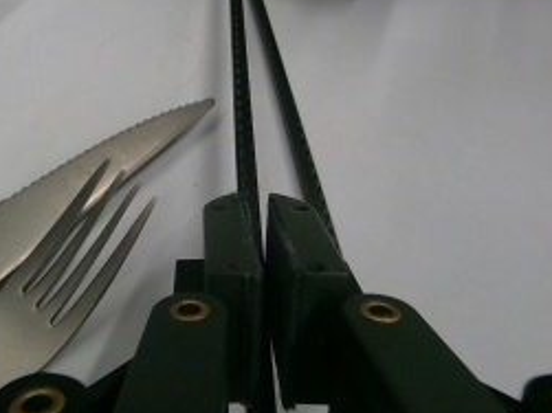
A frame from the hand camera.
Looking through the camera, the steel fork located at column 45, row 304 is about 11.6 centimeters away.
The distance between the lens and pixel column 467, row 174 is 16.9 centimeters.
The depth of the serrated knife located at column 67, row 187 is 13.1 centimeters.
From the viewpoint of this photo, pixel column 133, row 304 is 12.2 centimeters away.
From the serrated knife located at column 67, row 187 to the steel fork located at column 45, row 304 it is 3.4 centimeters.
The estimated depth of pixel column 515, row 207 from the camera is 16.4 centimeters.
